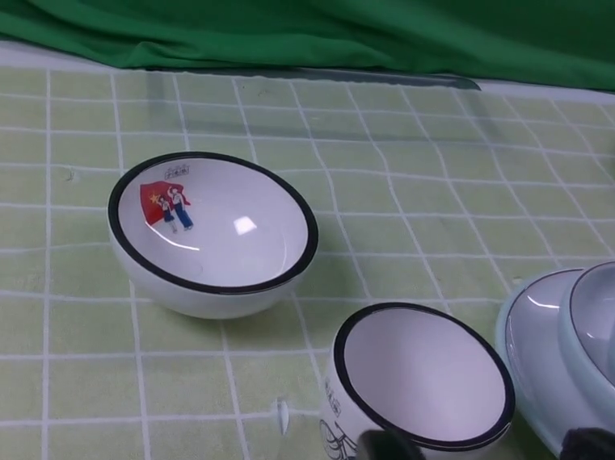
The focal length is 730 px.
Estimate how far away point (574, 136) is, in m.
0.59
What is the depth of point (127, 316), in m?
0.40
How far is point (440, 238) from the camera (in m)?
0.48
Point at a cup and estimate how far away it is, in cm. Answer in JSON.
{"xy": [419, 378], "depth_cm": 33.3}
